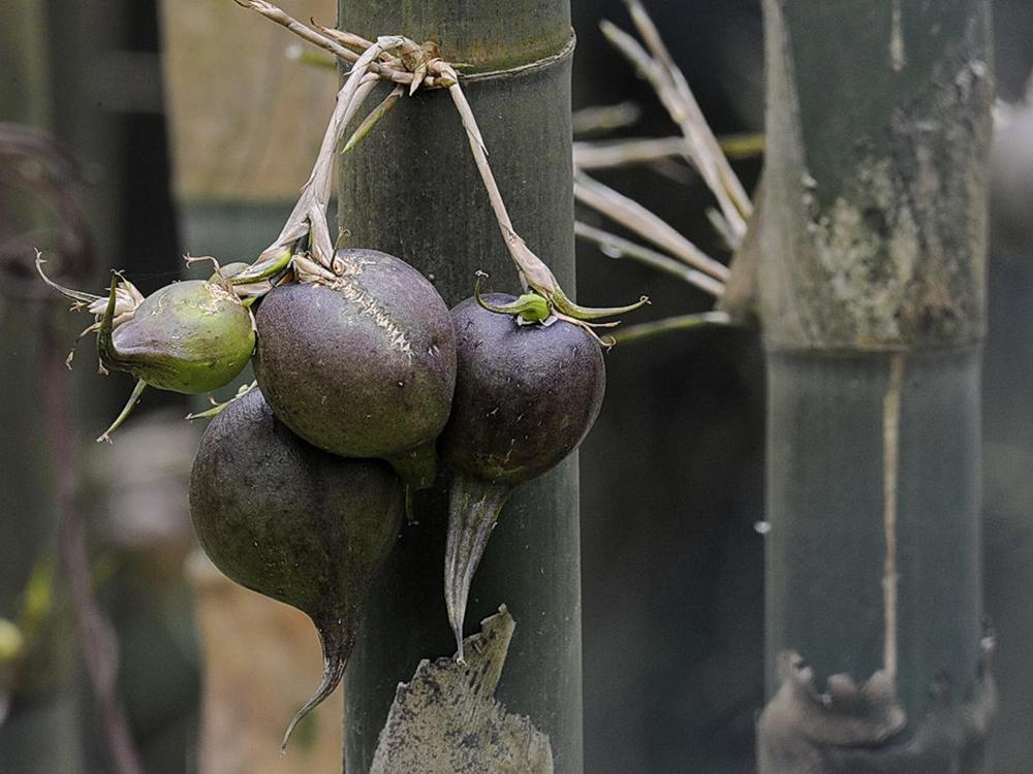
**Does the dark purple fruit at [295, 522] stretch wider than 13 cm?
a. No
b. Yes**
a

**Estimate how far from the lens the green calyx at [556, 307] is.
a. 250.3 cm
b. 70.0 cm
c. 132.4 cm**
b

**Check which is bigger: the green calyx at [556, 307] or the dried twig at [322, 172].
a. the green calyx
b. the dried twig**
b

